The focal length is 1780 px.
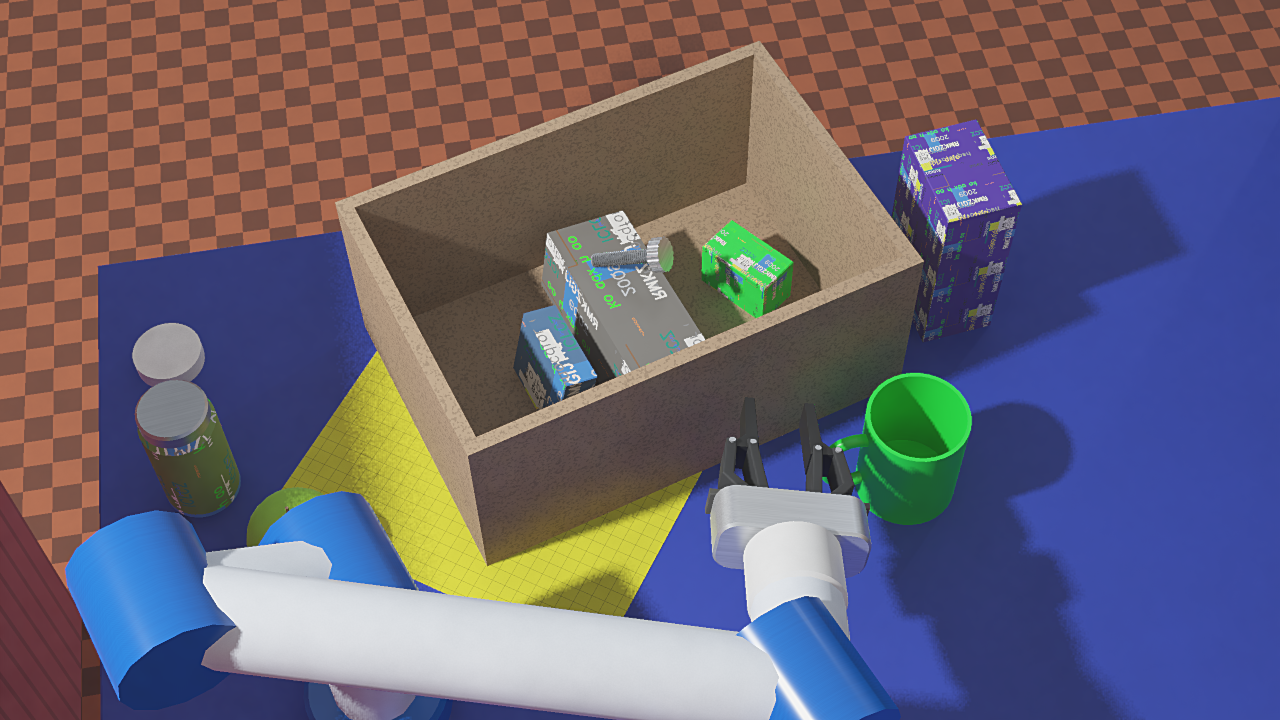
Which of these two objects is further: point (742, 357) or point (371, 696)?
point (742, 357)

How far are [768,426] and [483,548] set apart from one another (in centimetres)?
25.3

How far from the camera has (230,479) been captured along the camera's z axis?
1420 mm

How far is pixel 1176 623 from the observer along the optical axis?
4.511 feet

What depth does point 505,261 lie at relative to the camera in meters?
1.541

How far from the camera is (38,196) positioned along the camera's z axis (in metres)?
2.466

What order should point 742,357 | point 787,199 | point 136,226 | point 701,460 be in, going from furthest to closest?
point 136,226
point 787,199
point 701,460
point 742,357

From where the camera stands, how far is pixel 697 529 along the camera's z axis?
1426mm

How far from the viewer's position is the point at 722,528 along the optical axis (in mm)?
1207

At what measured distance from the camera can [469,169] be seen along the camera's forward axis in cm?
142.5

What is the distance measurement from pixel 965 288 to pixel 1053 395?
0.393ft

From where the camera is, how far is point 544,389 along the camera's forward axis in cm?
145.1

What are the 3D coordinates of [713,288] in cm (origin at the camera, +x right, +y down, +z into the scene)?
(6.4, -6.2, 155.3)

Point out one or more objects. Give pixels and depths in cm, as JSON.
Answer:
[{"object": "mug", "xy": [914, 431], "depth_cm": 145.3}]

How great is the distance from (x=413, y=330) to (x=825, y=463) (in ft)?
1.053

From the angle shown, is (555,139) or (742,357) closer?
(742,357)

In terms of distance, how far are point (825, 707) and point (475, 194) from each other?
0.565 m

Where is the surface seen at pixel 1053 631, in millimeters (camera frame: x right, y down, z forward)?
(319, 209, 1372)
